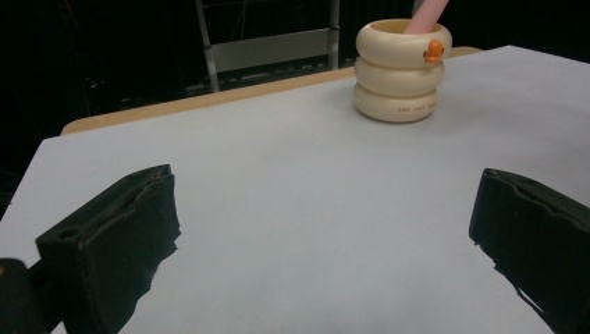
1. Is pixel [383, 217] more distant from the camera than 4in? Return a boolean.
true
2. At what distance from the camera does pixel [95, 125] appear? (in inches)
About 17in.
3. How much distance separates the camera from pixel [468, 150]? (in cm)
I'd say 30cm.
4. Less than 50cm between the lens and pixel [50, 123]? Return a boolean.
false
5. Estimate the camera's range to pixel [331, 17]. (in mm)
Pixel [331, 17] sits about 1692mm away.
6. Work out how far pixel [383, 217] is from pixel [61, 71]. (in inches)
Close to 48in.
